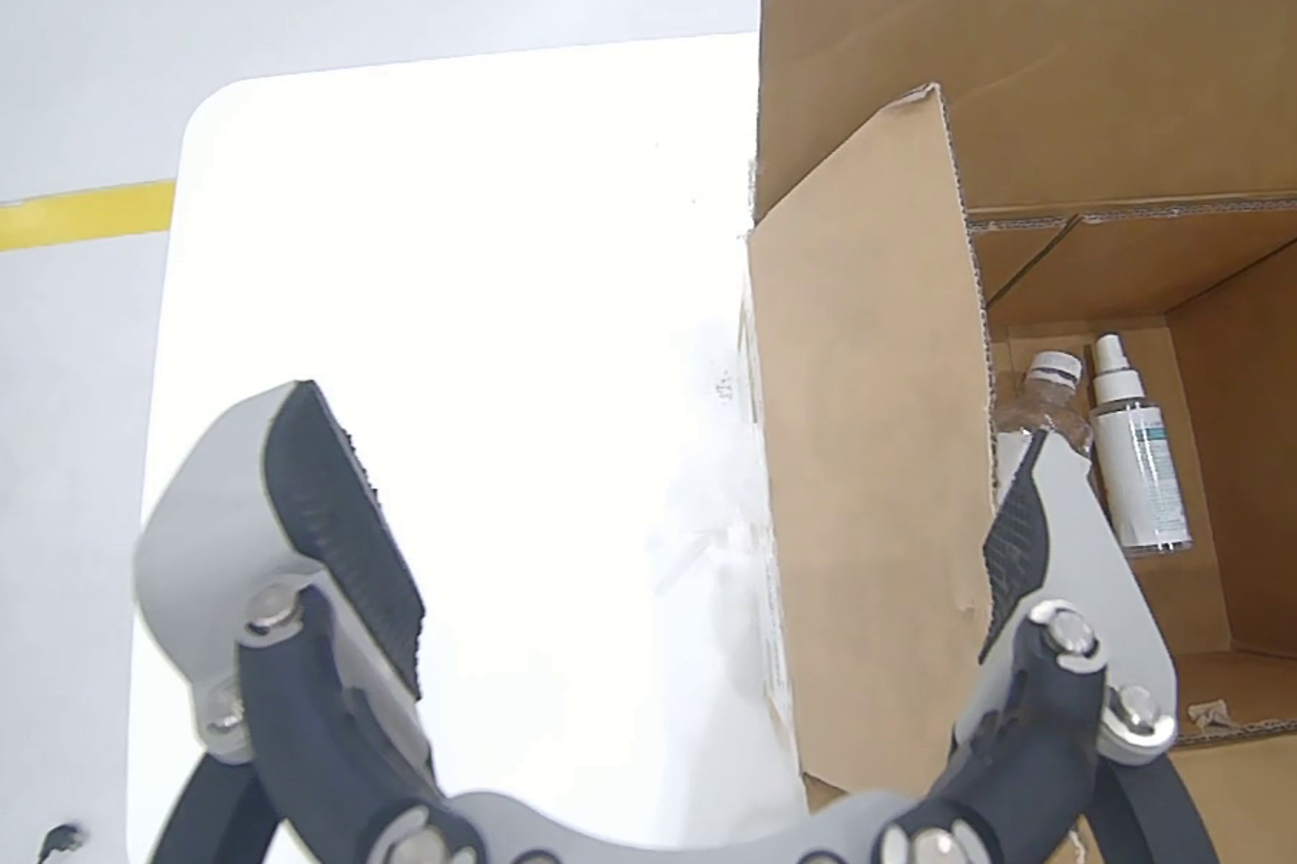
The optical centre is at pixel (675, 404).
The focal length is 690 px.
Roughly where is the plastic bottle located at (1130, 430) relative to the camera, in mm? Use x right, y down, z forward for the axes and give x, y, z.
(276, 15, 417)
